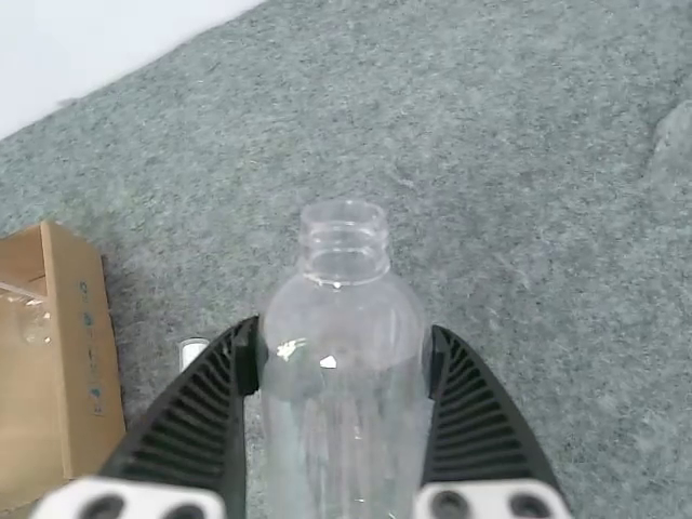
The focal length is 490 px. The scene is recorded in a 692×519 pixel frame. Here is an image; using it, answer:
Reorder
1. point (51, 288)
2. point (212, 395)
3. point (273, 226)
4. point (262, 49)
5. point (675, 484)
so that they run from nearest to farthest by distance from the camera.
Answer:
point (212, 395)
point (675, 484)
point (51, 288)
point (273, 226)
point (262, 49)

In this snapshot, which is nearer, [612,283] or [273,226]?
[612,283]

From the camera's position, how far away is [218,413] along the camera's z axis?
100mm

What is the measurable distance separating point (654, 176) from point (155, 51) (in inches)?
16.77

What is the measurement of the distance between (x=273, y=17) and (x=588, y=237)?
1.136 feet

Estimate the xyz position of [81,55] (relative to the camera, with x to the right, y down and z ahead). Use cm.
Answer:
(-23.5, -17.5, 41.7)

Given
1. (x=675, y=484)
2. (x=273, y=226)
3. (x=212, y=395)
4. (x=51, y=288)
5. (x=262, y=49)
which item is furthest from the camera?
(x=262, y=49)

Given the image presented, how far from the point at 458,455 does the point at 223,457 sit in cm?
4.3

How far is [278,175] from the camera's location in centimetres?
38.4

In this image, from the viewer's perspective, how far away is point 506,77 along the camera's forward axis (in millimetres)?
396

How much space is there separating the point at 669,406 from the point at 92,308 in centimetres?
34.7

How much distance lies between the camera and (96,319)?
32.3 cm

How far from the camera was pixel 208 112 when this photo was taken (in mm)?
423

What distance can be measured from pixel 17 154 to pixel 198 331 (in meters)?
0.264

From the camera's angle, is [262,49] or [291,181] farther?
[262,49]

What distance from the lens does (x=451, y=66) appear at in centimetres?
41.0

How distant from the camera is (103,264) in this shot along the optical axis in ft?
1.206

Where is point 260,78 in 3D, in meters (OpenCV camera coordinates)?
(-0.086, -0.161, 0.433)

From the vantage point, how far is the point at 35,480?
28.9cm

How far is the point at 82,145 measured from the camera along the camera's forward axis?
428 millimetres

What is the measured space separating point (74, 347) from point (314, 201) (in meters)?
0.184

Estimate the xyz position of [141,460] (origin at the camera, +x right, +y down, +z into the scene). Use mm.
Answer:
(-37, 34, 85)

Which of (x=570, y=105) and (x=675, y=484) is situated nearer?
(x=675, y=484)
